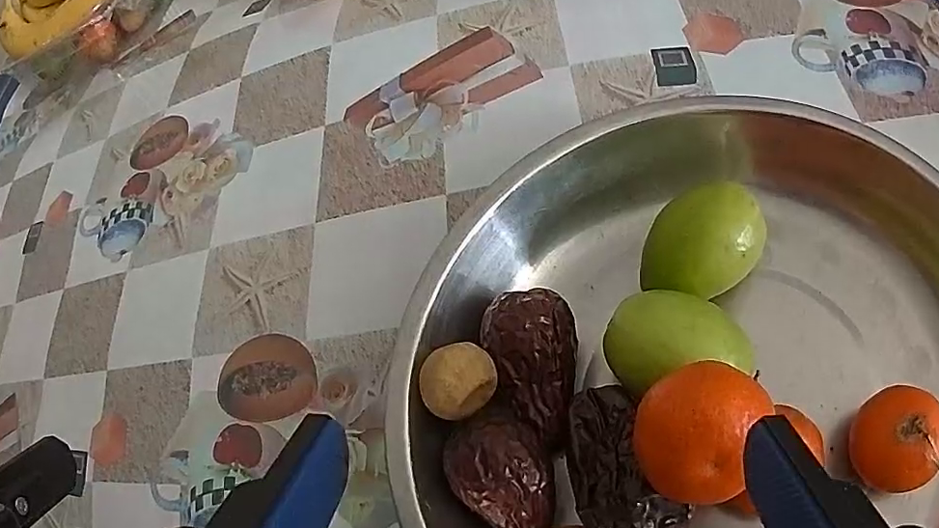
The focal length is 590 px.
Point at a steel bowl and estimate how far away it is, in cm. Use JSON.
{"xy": [879, 283], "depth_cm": 20.4}
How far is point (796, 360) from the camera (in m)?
0.200
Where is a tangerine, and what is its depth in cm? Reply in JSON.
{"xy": [697, 418], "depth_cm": 14.3}
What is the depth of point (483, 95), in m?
0.280
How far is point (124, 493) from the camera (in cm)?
21.2
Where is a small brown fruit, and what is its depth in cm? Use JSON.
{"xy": [455, 375], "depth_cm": 18.1}
